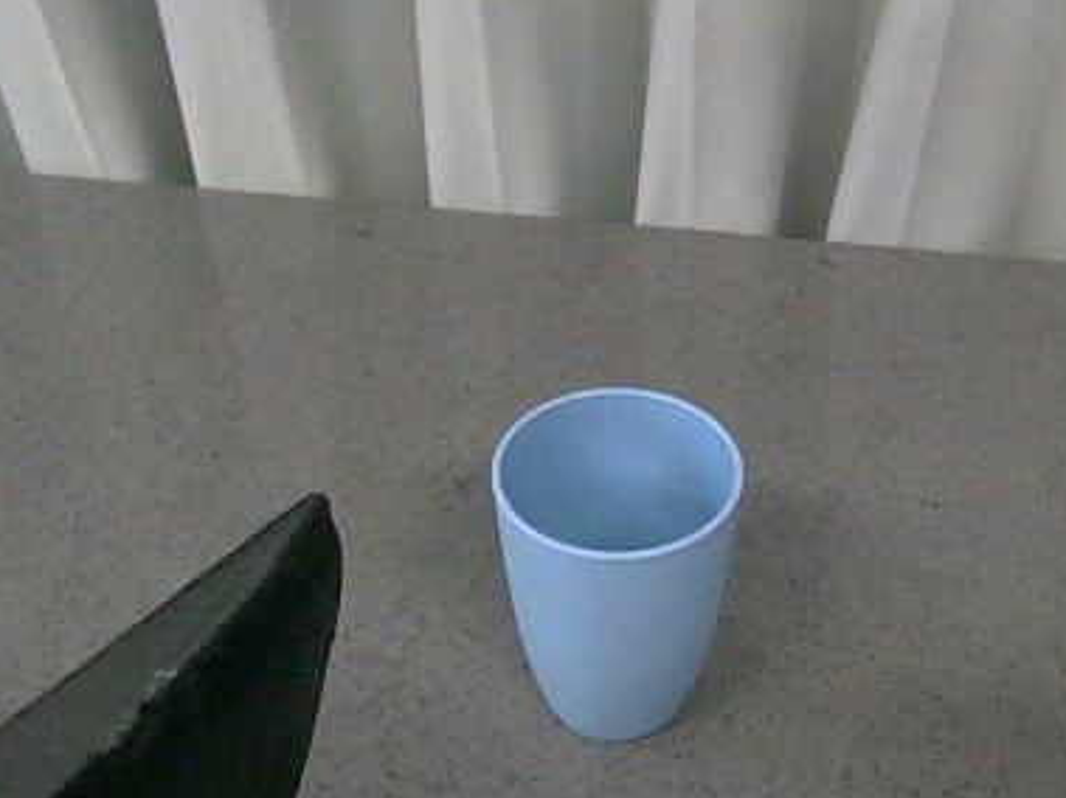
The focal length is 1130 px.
The cup appears at a camera distance of 39.3 centimeters.
The span of the cup from edge to edge is 6.5 centimeters.
Physically, the cup is about 11.6 centimeters in length.
